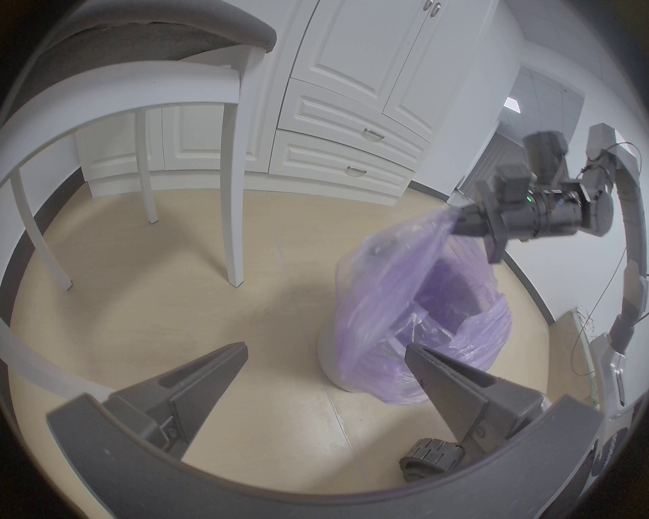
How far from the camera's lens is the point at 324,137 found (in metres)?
0.599

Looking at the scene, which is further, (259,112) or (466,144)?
(466,144)

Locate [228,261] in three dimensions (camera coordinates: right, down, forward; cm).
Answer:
(-19.1, 0.4, 32.4)

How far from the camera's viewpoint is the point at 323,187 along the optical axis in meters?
0.797

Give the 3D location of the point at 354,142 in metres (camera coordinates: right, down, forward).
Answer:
(0.125, -0.495, 0.646)

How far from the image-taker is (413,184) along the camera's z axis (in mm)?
1695

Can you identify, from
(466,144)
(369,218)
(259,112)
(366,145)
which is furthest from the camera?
(466,144)

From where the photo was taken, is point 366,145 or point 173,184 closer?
point 173,184

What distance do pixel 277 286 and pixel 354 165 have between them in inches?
25.52

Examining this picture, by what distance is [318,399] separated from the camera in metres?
0.269

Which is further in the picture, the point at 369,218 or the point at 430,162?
the point at 430,162

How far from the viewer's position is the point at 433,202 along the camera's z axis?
170.4 centimetres

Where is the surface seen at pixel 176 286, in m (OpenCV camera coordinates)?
(-0.333, 0.059, 0.320)

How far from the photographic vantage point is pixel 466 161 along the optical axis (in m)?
1.611

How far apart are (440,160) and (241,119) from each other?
2117 millimetres

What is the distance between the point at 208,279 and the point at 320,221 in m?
0.447

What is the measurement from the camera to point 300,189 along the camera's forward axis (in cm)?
76.7

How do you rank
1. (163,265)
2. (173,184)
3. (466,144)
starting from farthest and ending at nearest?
(466,144), (173,184), (163,265)

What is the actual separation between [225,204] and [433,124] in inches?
40.39

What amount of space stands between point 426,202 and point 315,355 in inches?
69.71

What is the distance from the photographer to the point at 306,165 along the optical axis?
0.675 metres

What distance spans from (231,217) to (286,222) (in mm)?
361

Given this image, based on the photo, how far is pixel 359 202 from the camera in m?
0.931
